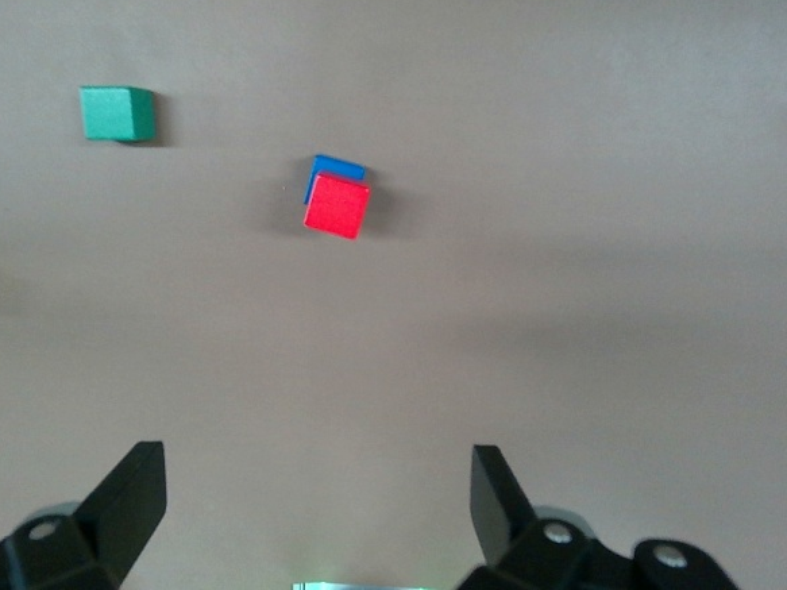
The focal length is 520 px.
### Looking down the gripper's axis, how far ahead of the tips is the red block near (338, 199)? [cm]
31.5 centimeters

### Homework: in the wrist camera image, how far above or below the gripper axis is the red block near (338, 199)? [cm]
Up: 8.5 centimeters

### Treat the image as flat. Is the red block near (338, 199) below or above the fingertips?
Above

